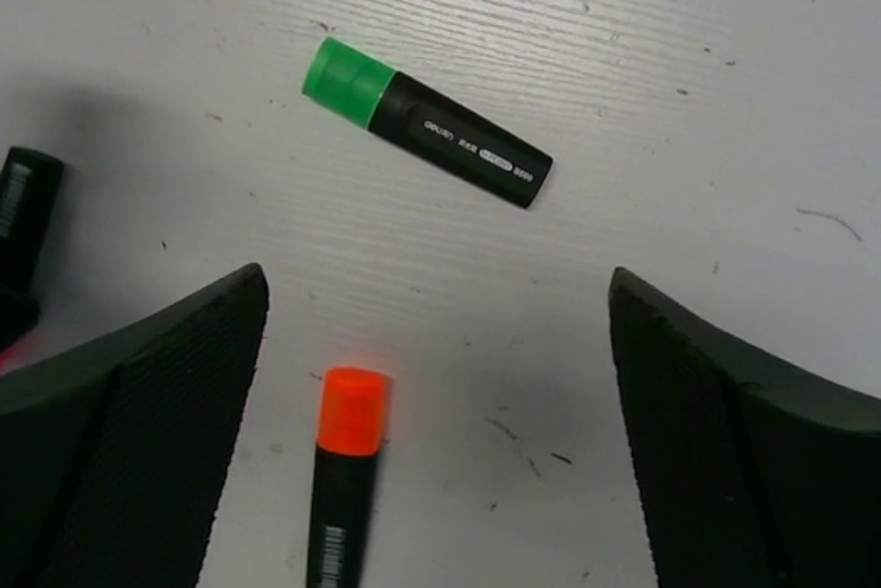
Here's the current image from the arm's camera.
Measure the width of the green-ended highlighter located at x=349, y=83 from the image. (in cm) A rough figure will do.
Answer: Roughly 3 centimetres.
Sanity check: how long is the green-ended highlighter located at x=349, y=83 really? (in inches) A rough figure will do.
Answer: Roughly 4 inches.
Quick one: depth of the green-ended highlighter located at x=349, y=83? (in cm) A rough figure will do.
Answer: Roughly 26 centimetres.
